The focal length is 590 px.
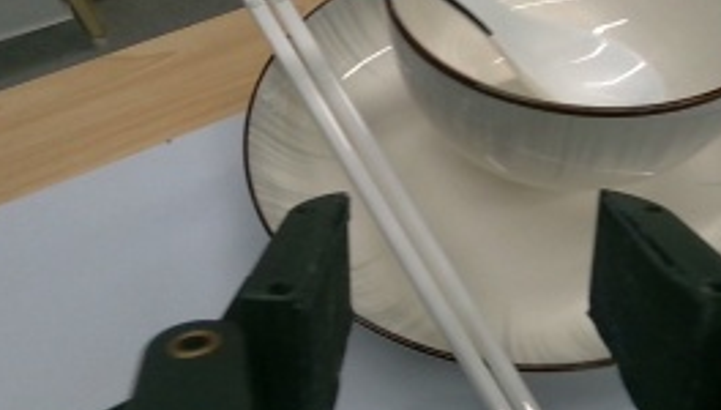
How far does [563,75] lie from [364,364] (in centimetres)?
11.4

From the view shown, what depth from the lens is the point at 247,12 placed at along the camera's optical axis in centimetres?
32.1

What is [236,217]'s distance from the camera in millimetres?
218

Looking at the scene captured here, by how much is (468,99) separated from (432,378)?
8.3cm

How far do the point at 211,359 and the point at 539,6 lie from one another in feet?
0.59

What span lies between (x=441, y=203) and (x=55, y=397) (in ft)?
0.44

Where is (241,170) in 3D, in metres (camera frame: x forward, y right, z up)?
(0.231, -0.045, 0.013)

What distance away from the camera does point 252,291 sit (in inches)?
2.99

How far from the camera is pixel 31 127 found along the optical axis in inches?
11.42

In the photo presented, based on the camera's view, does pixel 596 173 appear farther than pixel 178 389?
Yes

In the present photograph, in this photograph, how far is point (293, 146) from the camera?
20.8 cm

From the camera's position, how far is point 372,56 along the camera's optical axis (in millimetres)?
233

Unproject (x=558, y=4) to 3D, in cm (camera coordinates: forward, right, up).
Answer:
(20.4, 7.0, 7.1)

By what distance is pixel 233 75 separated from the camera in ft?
0.96

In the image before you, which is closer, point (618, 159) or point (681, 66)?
point (618, 159)

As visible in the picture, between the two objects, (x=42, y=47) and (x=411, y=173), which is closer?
(x=411, y=173)

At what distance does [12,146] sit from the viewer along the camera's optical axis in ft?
0.93
